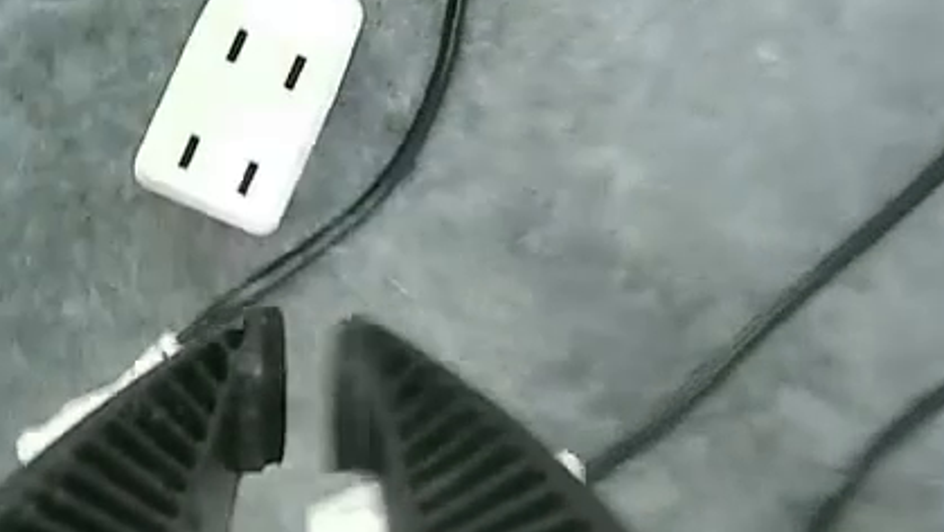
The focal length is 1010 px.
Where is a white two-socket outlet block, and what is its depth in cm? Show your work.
Position in the image: (251, 91)
Endpoints: (184, 44), (330, 109)
Size in pixels = sqrt((330 - 184)^2 + (109 - 44)^2) = 160 px
Actual size ≈ 3.0 cm
Depth = focal length * actual size / size in pixels = 1010 * 3.0 / 160 = 18.9 cm
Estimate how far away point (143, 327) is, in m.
0.211
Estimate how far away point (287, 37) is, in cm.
19.4
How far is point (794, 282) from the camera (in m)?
0.213
